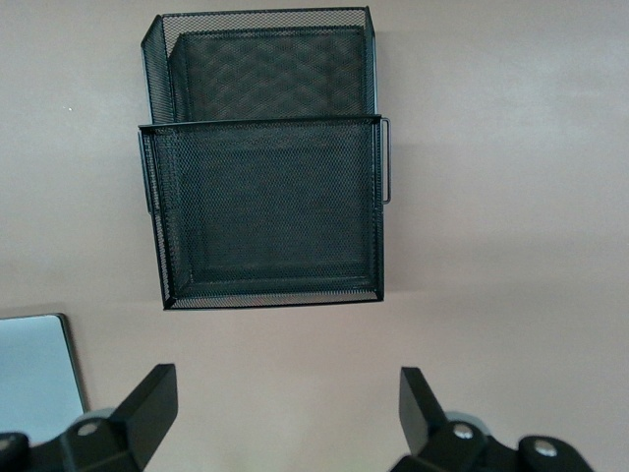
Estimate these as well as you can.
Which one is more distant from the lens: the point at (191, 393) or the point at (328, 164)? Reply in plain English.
Of the pair the point at (191, 393) and the point at (328, 164), the one farther out is the point at (191, 393).

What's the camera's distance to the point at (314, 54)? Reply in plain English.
In camera coordinates, the point at (314, 54) has a depth of 51.1cm.

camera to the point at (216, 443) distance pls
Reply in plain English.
From the lens, the point at (216, 443) is about 62.6cm away.

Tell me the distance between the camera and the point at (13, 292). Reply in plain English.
From the viewpoint of this photo, the point at (13, 292) is 57.3cm away.

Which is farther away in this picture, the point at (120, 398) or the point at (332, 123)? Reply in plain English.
Between the point at (120, 398) and the point at (332, 123), the one lying at greater depth is the point at (120, 398).

